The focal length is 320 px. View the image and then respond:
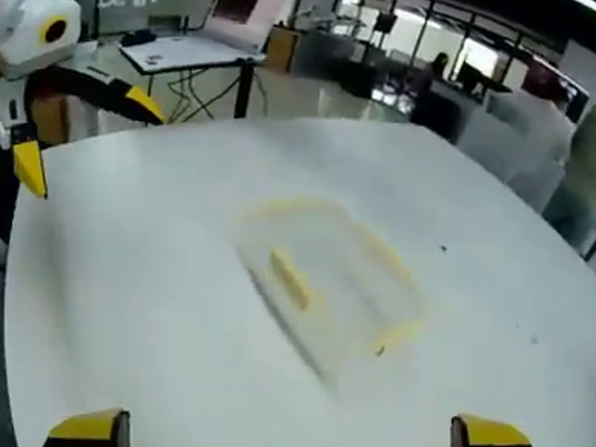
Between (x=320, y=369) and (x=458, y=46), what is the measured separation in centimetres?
550.0

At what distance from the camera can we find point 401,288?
1.270 ft

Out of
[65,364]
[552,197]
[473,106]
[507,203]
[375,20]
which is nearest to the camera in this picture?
[65,364]

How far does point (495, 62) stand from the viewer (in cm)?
392.9

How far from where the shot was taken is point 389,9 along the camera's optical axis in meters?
4.381

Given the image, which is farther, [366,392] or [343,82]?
[343,82]

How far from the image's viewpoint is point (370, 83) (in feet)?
15.429

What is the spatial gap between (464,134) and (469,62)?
4.068m

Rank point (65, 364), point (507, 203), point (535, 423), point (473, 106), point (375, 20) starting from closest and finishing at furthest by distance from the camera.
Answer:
1. point (65, 364)
2. point (535, 423)
3. point (507, 203)
4. point (473, 106)
5. point (375, 20)

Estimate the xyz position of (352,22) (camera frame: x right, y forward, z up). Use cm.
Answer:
(93.2, 469.0, 343.0)

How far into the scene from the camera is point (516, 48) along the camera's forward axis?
12.080ft

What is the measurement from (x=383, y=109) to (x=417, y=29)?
5.578 ft

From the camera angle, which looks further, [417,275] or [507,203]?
[507,203]

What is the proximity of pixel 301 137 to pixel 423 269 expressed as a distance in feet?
1.324

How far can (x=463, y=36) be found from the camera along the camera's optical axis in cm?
406.8

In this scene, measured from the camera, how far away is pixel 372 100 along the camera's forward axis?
14.964ft

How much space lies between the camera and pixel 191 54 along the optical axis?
619mm

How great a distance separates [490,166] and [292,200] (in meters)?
1.162

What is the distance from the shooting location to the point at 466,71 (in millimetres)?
4171

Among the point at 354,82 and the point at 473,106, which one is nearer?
the point at 473,106

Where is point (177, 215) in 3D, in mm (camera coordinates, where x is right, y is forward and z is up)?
(-153, 399, 13)

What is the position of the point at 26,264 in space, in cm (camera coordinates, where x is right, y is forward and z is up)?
(-31.2, 27.9, -3.3)

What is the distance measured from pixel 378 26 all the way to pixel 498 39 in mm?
1925
